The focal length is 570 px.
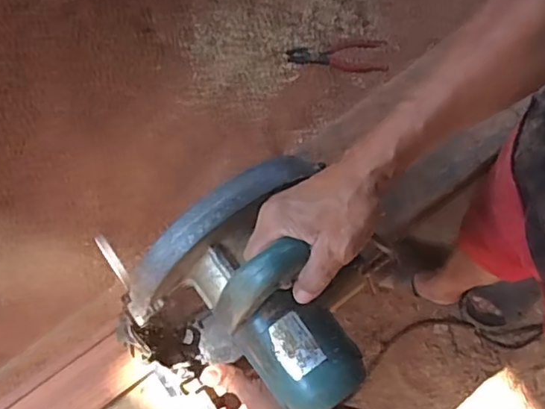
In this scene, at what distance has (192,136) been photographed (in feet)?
3.484

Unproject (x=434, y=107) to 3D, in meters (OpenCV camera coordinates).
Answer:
(0.130, -0.078, 0.462)

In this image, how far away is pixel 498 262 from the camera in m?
0.903

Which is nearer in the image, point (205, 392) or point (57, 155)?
point (205, 392)

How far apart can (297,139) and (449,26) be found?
388mm

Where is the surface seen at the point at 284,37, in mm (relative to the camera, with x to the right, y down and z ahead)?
(23, -328, 1138)

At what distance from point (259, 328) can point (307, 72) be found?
2.337 ft

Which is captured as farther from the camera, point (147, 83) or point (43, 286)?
point (147, 83)

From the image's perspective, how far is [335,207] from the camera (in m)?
0.449

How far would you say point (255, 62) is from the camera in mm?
1122

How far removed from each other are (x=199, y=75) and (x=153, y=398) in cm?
67.3

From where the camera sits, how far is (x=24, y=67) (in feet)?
3.263

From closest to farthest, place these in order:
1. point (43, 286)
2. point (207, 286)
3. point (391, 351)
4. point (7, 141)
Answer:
1. point (207, 286)
2. point (43, 286)
3. point (7, 141)
4. point (391, 351)

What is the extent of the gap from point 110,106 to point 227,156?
0.229 m

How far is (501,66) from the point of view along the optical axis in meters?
0.455

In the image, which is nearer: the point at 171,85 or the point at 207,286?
the point at 207,286

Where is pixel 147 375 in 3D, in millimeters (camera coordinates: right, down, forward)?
(-132, 180, 604)

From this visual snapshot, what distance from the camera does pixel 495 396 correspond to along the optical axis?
1261mm

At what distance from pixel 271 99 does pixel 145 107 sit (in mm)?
238

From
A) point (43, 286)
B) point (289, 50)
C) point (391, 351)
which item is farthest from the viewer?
point (391, 351)

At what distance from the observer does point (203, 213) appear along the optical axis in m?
0.494

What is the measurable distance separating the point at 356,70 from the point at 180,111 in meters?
0.351

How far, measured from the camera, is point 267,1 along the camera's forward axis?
3.745ft
